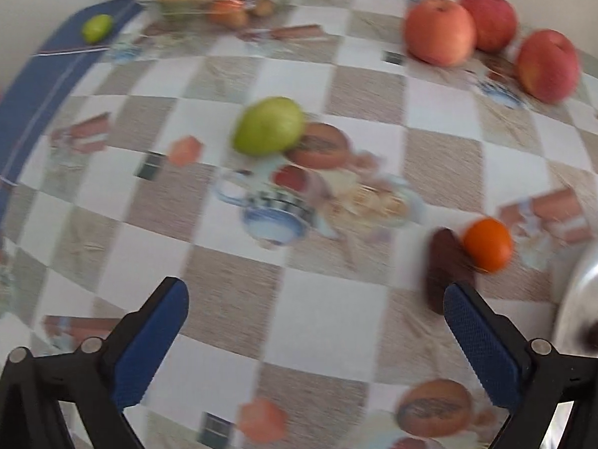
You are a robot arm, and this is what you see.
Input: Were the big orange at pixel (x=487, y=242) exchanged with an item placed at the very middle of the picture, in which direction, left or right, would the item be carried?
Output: Right.
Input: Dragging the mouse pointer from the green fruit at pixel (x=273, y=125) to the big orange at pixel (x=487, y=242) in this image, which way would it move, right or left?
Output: Right.
